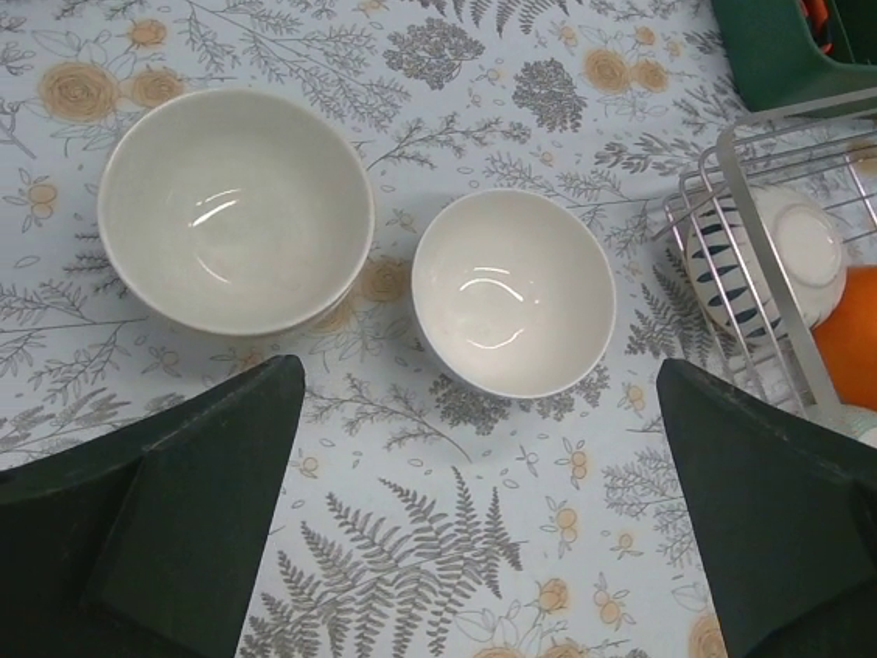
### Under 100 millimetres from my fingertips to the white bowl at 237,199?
no

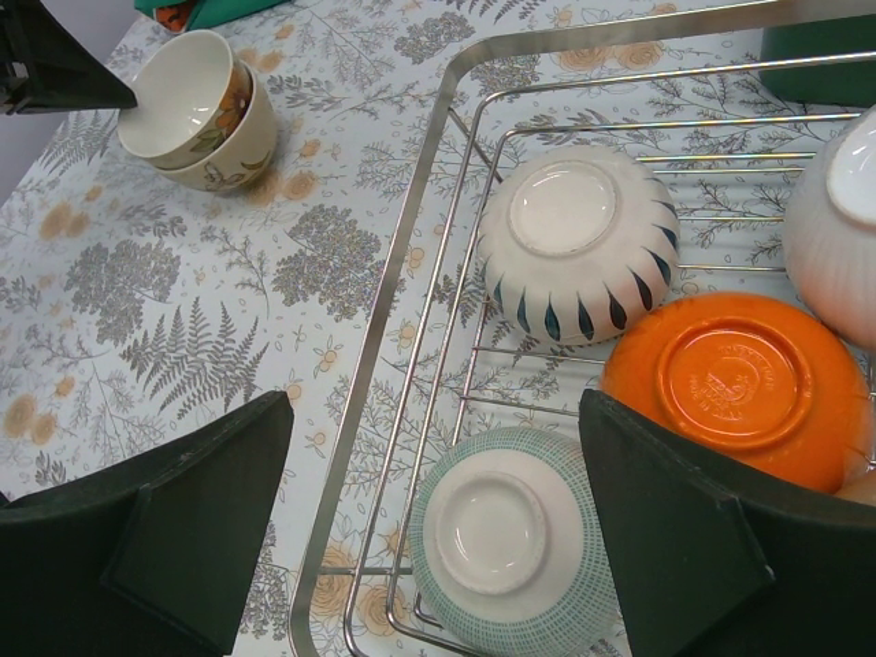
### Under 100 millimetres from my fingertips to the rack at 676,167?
no

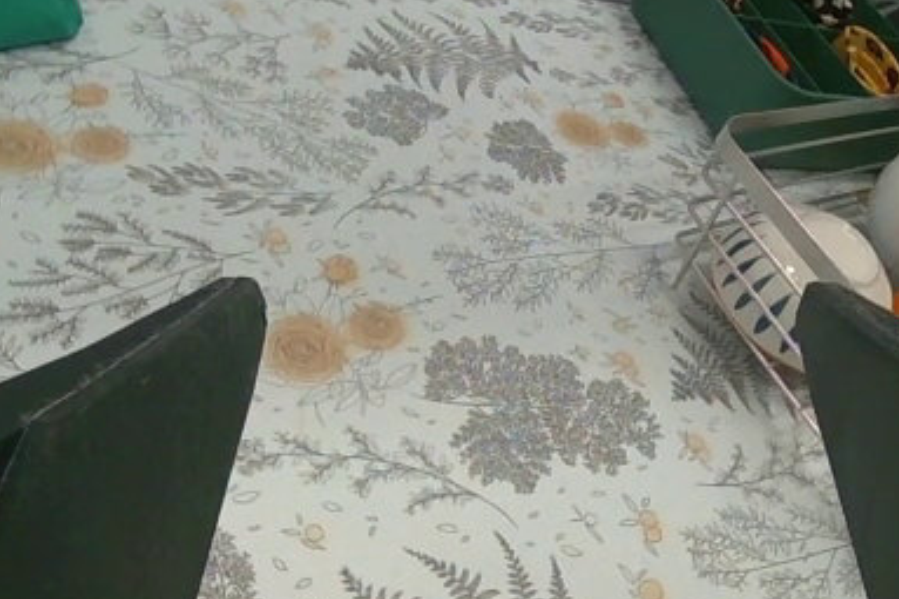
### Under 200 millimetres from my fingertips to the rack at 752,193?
no

